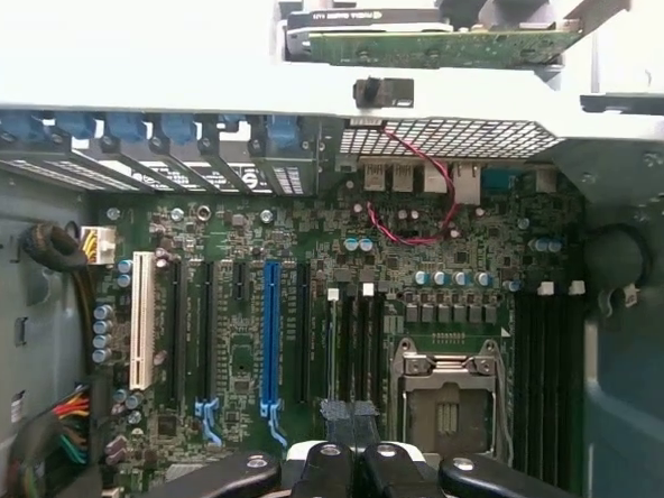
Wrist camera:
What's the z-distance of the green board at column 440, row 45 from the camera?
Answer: 24.3 cm
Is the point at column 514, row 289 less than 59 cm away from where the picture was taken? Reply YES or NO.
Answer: YES
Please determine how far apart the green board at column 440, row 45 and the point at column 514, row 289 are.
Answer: 15.7 cm
